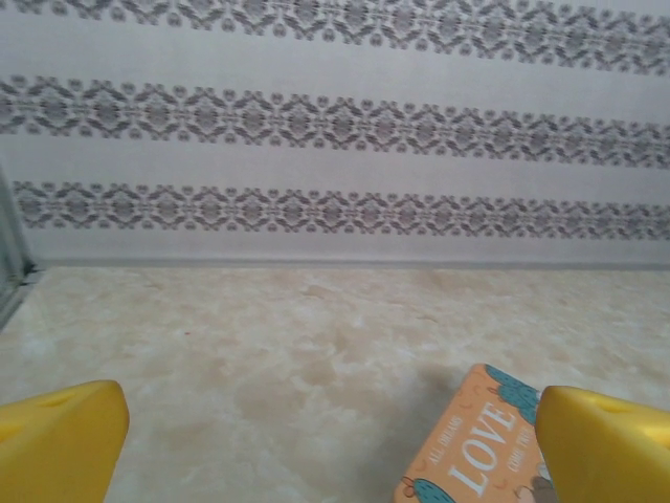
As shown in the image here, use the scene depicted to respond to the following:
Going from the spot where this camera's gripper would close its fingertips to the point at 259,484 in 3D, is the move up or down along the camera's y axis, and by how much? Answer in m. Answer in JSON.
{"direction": "down", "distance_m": 0.160}

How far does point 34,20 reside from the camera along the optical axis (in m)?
0.45

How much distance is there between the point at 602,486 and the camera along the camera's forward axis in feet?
0.24

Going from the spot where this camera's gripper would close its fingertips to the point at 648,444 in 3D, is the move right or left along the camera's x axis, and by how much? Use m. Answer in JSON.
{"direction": "right", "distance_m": 0.051}

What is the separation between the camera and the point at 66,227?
58.1 cm

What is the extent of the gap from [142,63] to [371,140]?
0.999ft

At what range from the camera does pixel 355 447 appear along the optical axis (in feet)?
1.26

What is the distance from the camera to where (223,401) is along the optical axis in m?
0.41

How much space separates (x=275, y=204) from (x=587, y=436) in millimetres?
558

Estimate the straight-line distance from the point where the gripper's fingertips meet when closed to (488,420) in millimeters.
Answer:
292

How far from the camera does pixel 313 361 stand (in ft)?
1.54

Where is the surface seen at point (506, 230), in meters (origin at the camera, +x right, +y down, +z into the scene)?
(0.299, -0.042, 0.688)

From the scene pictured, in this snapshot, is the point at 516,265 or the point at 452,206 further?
the point at 516,265

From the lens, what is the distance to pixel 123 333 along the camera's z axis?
0.47 metres

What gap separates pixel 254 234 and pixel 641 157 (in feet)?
2.05

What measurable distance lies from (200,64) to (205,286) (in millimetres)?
282

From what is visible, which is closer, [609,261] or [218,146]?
[218,146]

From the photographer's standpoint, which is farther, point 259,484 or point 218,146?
point 218,146

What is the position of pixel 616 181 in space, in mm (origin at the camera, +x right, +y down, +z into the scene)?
(473, -120, 669)

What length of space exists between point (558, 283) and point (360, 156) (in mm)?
377

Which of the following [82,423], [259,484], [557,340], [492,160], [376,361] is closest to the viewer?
[82,423]

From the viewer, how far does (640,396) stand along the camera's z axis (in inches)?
18.45

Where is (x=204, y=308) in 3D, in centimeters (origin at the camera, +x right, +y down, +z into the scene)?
(-15.7, 6.8, 52.4)

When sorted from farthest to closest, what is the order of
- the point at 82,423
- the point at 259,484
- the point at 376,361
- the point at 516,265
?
the point at 516,265, the point at 376,361, the point at 259,484, the point at 82,423

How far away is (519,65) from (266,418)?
545 millimetres

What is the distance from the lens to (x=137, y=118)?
0.52 meters

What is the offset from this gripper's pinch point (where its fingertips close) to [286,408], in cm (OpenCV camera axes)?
(-4.3, 11.9, 31.8)
